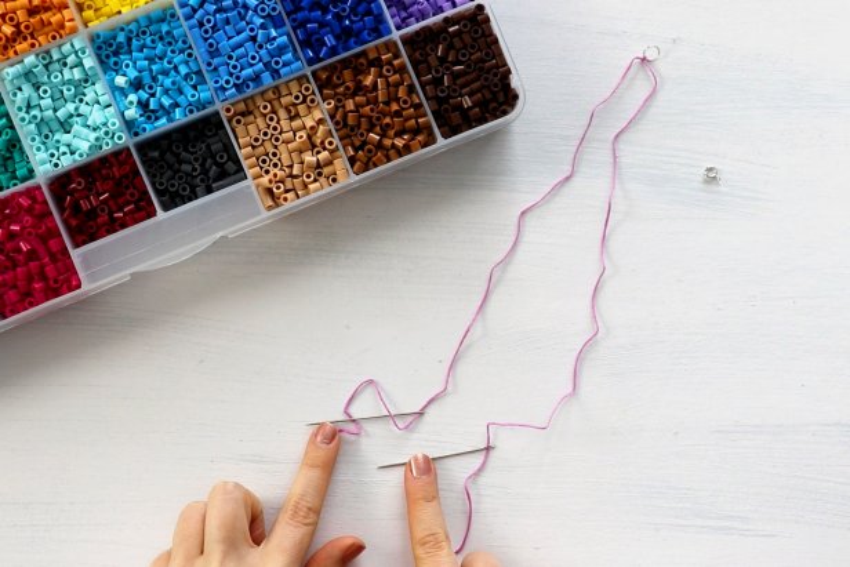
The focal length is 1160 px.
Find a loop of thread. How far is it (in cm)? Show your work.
Position in the image: (489, 287)
Edges: (456, 552), (658, 51)
Apparent size = sqrt((658 - 456)^2 + (552 - 51)^2) = 540 px
Real size ≈ 19.0 cm
Distance from the camera = focal length * real size / apparent size = 1160 * 19.0 / 540 = 40.8 cm
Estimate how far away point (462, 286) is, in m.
0.408
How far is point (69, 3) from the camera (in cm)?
38.5
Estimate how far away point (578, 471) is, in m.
0.405
